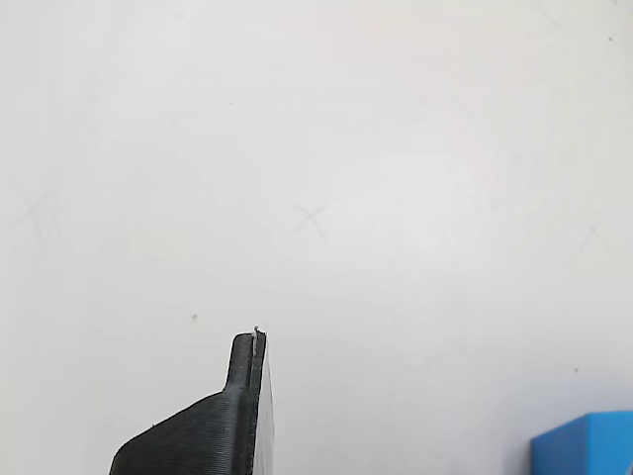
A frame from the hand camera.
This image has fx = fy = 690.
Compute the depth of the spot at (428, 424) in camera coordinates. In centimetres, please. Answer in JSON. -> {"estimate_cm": 21.3}
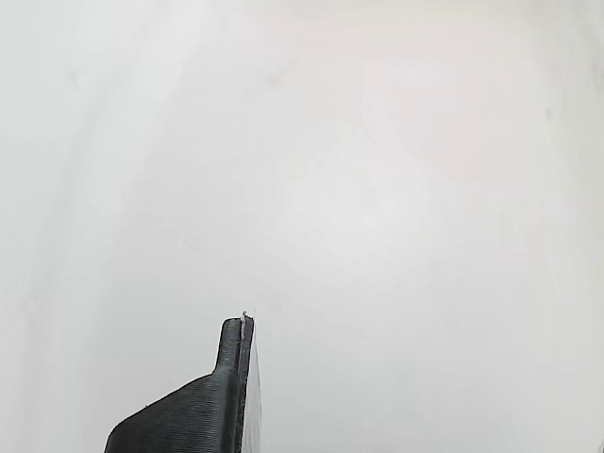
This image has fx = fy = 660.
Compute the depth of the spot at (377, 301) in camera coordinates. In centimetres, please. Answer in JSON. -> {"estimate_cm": 26.4}
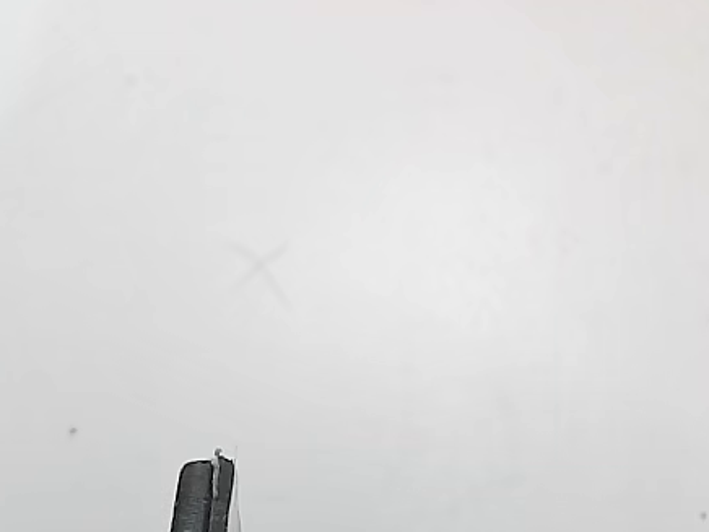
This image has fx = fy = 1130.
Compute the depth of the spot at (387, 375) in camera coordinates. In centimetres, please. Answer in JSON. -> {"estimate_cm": 23.0}
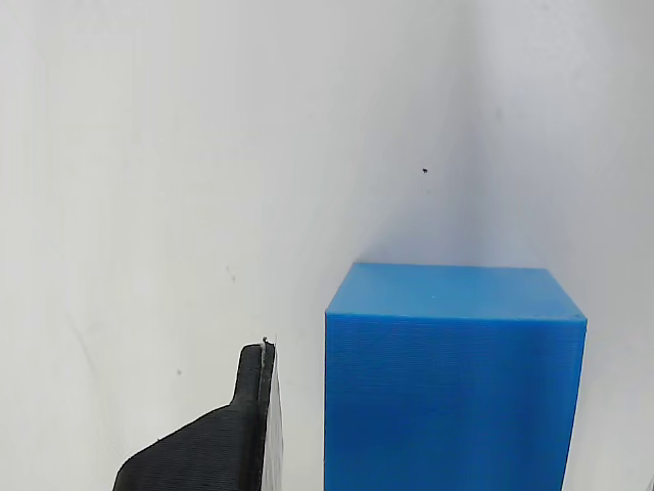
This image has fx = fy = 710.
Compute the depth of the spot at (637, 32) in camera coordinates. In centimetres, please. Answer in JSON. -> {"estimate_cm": 17.2}
